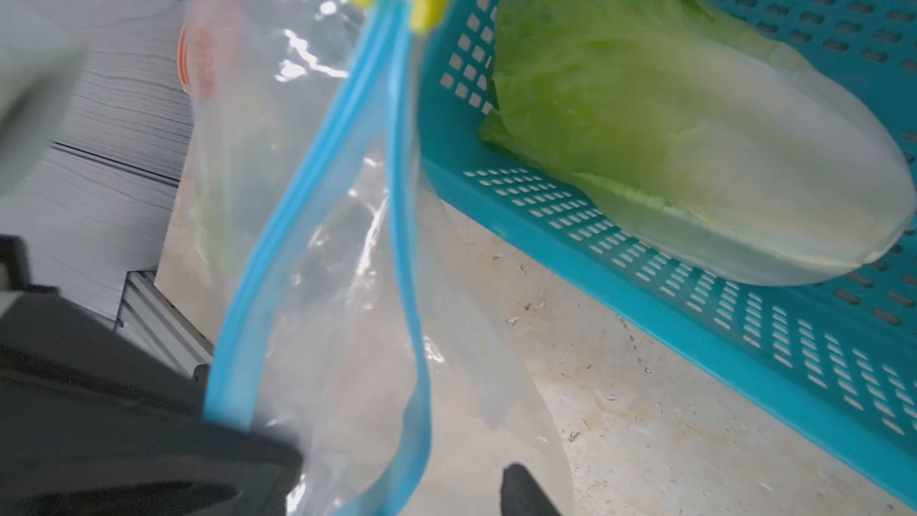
Q1. Is the cabbage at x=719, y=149 less than 10 cm from where the fingers end? Write 1 for yes and 0 for no.
A1. 0

